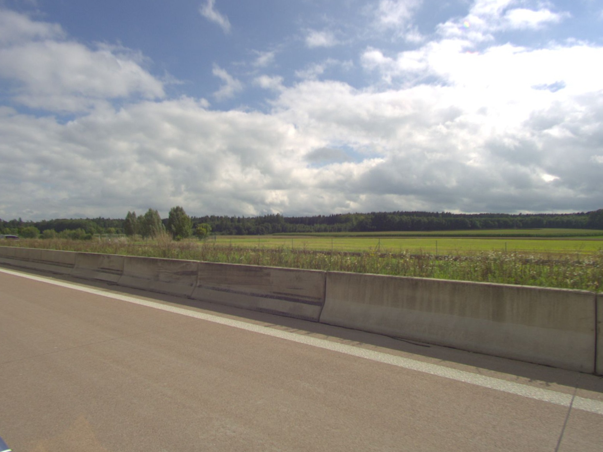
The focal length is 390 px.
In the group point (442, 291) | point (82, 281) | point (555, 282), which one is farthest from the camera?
point (82, 281)

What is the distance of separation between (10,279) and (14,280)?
318 millimetres

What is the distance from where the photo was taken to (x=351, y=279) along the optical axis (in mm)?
6095

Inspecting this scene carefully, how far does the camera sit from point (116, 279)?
1083 centimetres

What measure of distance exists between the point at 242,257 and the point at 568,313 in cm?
610

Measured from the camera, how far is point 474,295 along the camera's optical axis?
500 cm

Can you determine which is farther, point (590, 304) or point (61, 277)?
point (61, 277)

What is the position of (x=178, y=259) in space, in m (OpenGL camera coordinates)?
(-3.08, -0.81, -9.56)

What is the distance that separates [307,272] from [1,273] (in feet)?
45.4

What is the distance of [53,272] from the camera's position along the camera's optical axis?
45.2 ft

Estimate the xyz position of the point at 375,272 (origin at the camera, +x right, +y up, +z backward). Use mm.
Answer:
(1132, -701, -6105)

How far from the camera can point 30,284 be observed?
11.0 meters

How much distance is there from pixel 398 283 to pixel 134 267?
7618 millimetres

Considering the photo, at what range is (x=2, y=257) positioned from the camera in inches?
731

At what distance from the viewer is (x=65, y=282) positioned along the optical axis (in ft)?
37.4

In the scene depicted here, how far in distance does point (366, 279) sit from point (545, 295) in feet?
7.46

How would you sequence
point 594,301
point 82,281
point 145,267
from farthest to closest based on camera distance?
point 82,281 → point 145,267 → point 594,301

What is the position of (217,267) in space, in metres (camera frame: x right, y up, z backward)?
(-1.79, -0.85, -8.21)

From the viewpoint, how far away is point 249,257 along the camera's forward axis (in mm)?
8727

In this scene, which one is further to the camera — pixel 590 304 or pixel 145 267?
pixel 145 267

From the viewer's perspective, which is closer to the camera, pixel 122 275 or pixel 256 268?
pixel 256 268

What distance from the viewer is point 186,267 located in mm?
8865

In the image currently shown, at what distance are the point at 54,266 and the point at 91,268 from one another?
318 cm
